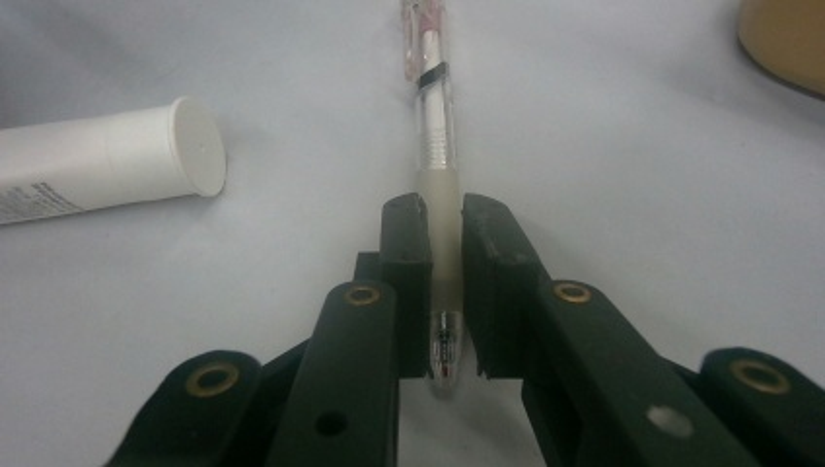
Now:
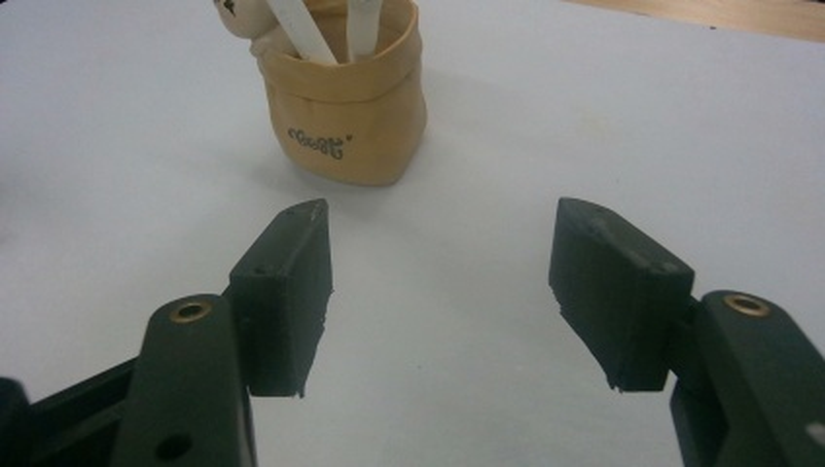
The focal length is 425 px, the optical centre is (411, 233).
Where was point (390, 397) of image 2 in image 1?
out of view
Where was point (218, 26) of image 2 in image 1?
out of view
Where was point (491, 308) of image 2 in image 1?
out of view
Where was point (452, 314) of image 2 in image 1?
out of view
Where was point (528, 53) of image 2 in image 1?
out of view
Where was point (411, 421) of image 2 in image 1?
out of view
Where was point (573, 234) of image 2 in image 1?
on the gripper
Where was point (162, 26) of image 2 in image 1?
out of view
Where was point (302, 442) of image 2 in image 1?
out of view
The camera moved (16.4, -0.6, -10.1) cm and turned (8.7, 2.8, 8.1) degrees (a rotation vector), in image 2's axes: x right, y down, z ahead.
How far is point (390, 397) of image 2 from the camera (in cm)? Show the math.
In image 1: out of view, so can't triangulate
Depth by eye ≈ 16.9 cm
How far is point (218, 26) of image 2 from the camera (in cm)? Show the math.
In image 1: out of view, so can't triangulate
Depth by eye ≈ 35.2 cm
